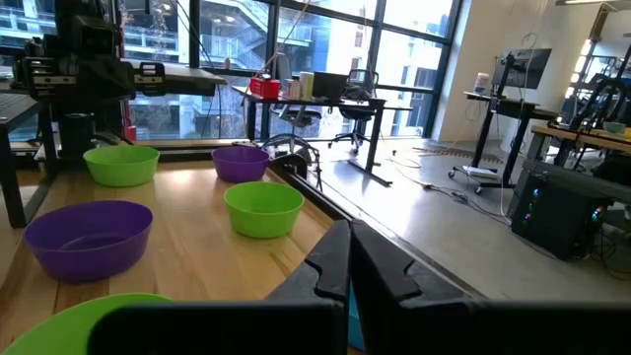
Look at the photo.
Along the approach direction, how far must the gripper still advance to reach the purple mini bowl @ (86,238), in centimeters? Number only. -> 24.1
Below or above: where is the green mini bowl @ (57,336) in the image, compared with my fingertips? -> below
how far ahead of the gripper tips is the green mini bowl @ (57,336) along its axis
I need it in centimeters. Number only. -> 7.6
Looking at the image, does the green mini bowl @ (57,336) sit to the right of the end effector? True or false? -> false
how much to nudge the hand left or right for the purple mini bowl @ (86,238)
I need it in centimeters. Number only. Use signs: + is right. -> -30.0
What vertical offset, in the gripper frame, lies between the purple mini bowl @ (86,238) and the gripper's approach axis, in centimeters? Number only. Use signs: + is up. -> -15.0
